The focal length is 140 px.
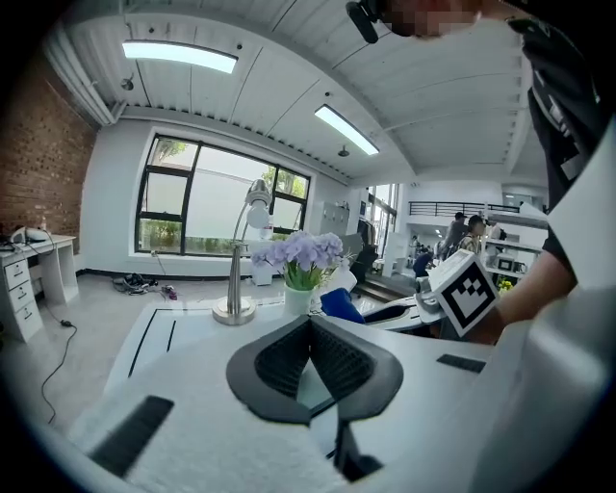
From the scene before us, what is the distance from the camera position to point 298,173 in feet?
6.346

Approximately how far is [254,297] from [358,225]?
2.093m

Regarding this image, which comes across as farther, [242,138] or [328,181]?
[328,181]

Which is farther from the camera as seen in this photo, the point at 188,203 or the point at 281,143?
the point at 281,143

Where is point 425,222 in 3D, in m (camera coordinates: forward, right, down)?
(3.995, 3.908, -0.817)

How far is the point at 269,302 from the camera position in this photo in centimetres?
34.6

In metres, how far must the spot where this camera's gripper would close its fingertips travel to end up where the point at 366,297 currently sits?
1.674

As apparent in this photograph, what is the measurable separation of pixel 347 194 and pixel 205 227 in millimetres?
2149

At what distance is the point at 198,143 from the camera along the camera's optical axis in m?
1.156

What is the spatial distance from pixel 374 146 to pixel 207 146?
1.707m

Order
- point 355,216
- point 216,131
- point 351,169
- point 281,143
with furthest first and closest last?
point 355,216 > point 351,169 > point 281,143 > point 216,131

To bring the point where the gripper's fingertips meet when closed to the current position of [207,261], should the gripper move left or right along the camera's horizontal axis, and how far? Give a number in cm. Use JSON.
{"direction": "left", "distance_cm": 106.5}

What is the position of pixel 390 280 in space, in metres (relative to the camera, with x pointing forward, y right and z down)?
(1.819, 1.141, 0.454)

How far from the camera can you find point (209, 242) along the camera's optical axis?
1.476m

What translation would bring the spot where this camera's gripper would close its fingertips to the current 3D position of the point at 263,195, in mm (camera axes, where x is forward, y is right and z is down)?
(65, -64, -119)

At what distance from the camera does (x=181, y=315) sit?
0.678 ft

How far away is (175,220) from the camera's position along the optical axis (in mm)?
1217

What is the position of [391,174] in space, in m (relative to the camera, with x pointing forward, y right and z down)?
(1.707, 1.146, -0.996)

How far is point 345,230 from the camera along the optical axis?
208.6 centimetres

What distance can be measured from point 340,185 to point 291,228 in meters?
1.067

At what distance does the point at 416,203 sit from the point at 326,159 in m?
4.225

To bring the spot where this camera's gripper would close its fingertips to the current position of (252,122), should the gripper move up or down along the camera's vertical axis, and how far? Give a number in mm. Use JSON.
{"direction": "up", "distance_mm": 1305}

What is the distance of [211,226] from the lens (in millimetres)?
1457

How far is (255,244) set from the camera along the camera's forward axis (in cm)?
150.3

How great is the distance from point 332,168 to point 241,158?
4.193 ft

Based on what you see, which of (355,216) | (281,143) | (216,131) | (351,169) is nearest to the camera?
(216,131)

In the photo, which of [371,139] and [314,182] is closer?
[371,139]
